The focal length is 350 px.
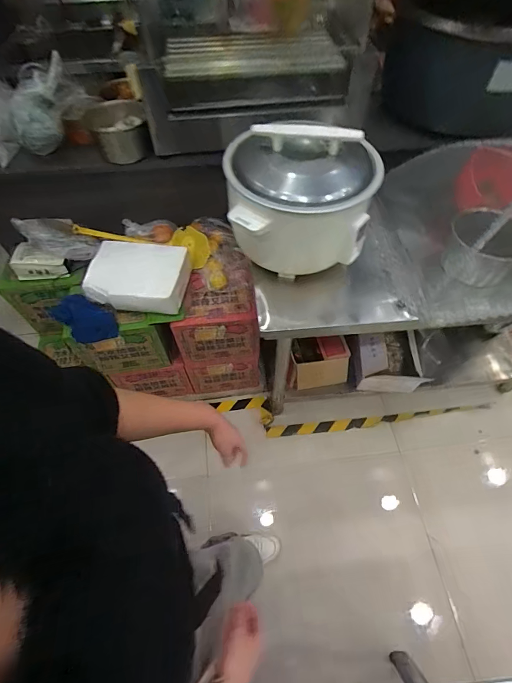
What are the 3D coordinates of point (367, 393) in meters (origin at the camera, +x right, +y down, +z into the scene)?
(0.457, 0.211, 1.418)

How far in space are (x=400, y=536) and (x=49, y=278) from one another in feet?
4.648

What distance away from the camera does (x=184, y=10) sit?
5.568 ft

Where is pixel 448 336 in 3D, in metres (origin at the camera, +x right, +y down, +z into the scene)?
(0.782, -0.020, 1.413)

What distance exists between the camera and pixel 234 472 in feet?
4.419

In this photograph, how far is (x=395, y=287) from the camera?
0.868 meters

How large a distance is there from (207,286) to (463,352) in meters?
1.043

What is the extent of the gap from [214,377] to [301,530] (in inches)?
24.61

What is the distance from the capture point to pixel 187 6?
5.444ft

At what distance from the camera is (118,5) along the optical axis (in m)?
1.517

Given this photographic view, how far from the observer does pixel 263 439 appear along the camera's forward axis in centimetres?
141.2

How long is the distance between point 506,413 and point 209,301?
4.244ft

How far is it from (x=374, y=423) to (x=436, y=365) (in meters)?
0.346

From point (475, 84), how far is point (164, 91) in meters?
0.914

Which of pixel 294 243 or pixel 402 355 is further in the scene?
pixel 402 355

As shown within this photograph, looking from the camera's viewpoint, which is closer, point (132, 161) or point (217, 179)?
point (132, 161)

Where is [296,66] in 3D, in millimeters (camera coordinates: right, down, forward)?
(98, -658, 831)

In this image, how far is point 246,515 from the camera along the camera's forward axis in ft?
4.106

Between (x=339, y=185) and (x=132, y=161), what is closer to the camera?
(x=339, y=185)

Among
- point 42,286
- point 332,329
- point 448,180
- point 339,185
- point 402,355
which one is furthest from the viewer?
point 402,355

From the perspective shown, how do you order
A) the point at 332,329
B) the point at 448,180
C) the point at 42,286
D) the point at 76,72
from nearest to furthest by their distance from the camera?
the point at 332,329, the point at 448,180, the point at 42,286, the point at 76,72

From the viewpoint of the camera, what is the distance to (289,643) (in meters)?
1.055

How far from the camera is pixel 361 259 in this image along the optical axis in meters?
1.001
